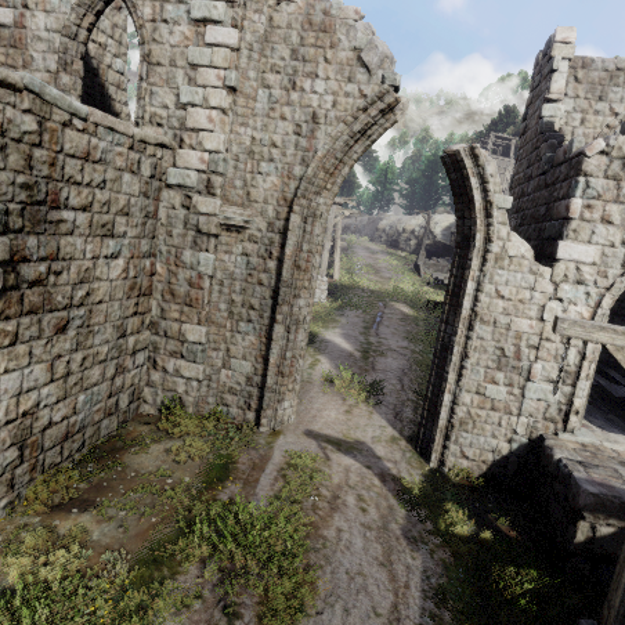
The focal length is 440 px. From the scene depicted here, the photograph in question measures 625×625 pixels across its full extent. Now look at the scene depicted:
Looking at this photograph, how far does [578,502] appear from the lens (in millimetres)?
7133

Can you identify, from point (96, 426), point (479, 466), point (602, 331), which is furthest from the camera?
point (479, 466)

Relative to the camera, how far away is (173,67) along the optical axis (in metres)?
9.31

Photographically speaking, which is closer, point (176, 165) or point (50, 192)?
point (50, 192)

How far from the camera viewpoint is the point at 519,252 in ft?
29.2

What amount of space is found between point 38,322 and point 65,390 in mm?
1523

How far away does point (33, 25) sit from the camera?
9.86m

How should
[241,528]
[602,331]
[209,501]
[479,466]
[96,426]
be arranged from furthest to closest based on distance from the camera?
[479,466], [96,426], [209,501], [241,528], [602,331]

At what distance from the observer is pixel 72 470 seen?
315 inches

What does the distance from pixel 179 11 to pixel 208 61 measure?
122 cm

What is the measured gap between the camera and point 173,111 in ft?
30.9

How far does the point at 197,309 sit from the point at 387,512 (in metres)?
5.73

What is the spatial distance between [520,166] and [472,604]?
1168cm

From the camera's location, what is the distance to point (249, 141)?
31.3 feet

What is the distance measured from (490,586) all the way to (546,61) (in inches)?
509

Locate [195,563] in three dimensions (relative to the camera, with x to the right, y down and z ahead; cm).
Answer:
(-171, 368, 660)

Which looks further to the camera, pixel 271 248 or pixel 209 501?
pixel 271 248

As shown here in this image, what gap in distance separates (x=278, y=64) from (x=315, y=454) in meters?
8.34

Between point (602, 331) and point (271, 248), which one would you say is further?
point (271, 248)

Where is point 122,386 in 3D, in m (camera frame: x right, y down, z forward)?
(-4.08, 1.58, 9.64)

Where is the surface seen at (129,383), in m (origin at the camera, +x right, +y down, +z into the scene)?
(-4.03, 1.56, 9.87)

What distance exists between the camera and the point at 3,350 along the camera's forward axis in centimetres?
655

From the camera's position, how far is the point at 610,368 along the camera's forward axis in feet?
45.3
